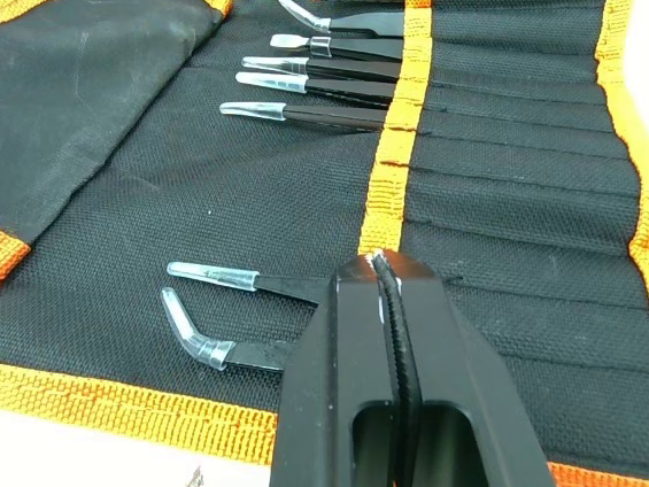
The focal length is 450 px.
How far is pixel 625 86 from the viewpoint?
14.5cm

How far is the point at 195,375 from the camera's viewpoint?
0.335ft

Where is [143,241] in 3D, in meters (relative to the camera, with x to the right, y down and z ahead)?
(-0.047, -0.001, 0.121)

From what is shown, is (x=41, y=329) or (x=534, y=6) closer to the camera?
(x=41, y=329)

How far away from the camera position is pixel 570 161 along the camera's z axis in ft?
0.40

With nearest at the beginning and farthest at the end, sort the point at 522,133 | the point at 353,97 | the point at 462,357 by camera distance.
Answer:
the point at 462,357 → the point at 522,133 → the point at 353,97

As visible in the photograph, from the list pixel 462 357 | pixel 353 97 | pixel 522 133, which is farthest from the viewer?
pixel 353 97

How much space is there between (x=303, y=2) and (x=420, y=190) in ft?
0.38

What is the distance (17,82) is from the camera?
0.487 ft

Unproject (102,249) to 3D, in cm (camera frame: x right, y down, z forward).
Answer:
(-5.8, 0.2, 12.1)

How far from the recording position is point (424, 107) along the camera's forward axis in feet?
0.48

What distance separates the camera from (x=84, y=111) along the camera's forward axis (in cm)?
15.1

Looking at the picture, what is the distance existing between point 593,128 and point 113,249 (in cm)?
14.1

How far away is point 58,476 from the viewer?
89 millimetres

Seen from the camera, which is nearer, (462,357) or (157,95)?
(462,357)

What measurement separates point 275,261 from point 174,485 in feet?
0.17

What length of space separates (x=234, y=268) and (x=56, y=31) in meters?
0.11

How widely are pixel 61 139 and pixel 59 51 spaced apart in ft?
0.12

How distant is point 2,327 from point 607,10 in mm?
214

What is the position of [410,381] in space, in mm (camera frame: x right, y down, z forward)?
(12, 19, 62)

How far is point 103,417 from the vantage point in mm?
98

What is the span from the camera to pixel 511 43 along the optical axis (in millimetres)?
166
